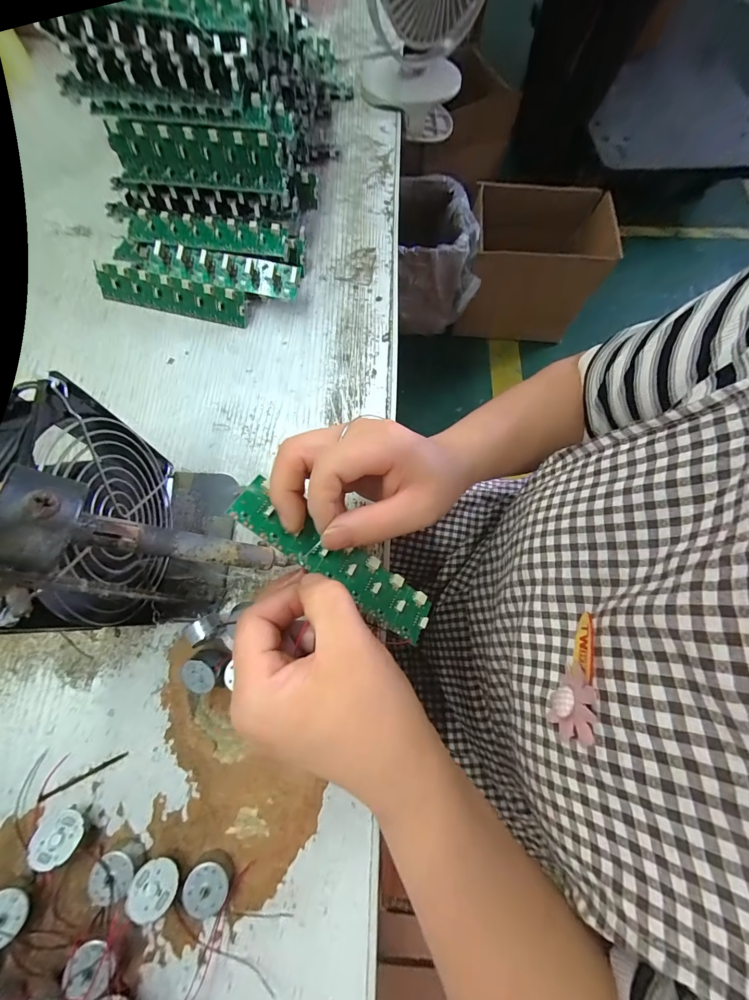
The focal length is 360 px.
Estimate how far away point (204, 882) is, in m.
0.193
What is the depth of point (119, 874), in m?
0.191
